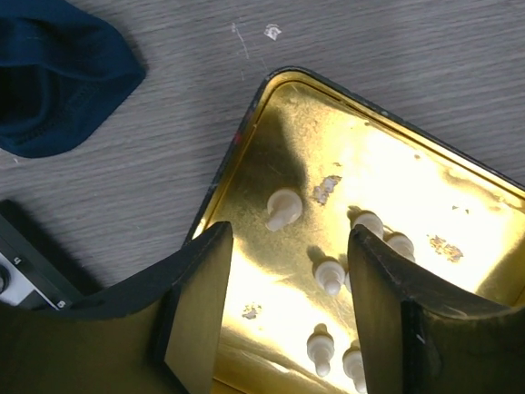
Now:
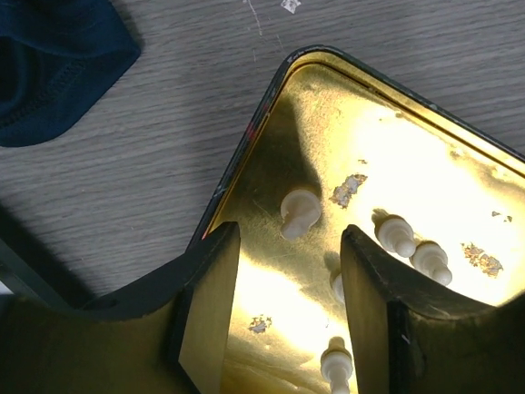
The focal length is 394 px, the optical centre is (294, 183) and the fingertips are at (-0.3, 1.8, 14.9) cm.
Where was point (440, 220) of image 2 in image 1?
[407, 214]
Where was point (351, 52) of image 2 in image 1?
[322, 71]
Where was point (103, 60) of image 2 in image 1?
[113, 82]
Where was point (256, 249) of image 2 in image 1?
[247, 243]
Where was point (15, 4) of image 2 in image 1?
[44, 37]
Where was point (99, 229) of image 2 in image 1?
[109, 228]
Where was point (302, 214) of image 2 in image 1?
[284, 210]
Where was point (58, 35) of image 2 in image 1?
[77, 62]
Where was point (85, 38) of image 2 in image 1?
[99, 64]
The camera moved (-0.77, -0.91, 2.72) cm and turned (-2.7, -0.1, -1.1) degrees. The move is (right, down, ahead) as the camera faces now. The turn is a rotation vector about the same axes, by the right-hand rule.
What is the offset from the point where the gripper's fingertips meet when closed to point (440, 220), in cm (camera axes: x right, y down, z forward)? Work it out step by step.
In image 1: (407, 214)
Lens distortion: small
With the camera's turn undone = (407, 214) rotated by (2.7, 0.1, 1.1) degrees = (407, 198)
Disparity in x = 407 − 440 = -33 px
Pixels from centre = 407 − 294 = 113 px
Depth = (focal length × move right − pixels from centre × move ahead) ÷ disparity = (394 × (-0.77) − 113 × 2.72) ÷ (-33) = (-303.38 − 307.36) ÷ (-33) = -610.74 ÷ (-33) = 18.5 cm
Right of the camera = (x − centre x) × depth ÷ focal length = (440 − 294) × 18.5 ÷ 394 = 6.9 cm
Down from the camera = (y − centre y) × depth ÷ focal length = (220 − 183) × 18.5 ÷ 394 = 1.7 cm
Offset = (right, down, depth) − fingertips = (6.9, 1.7, 18.5) − (-0.3, 1.8, 14.9) = (7.2, -0.1, 3.6) cm
Would closing now pinch that exact spot? no
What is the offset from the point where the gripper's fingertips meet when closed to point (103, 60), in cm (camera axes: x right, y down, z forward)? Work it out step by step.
In image 1: (113, 82)
Lens distortion: small
With the camera's turn undone = (113, 82) rotated by (2.7, 0.1, 1.1) degrees = (114, 59)
Disparity in x = 114 − 103 = 11 px
Pixels from centre = 114 − 294 = -180 px
Depth = (focal length × move right − pixels from centre × move ahead) ÷ disparity = (394 × (-0.77) − (-180) × 2.72) ÷ 11 = (-303.38 − (-489.6)) ÷ 11 = 186.22 ÷ 11 = 16.9 cm
Right of the camera ≈ -8.4 cm
Down from the camera ≈ -5.4 cm
Offset = (right, down, depth) − fingertips = (-8.4, -5.4, 16.9) − (-0.3, 1.8, 14.9) = (-8.1, -7.2, 2.0) cm
Would closing now pinch that exact spot? no
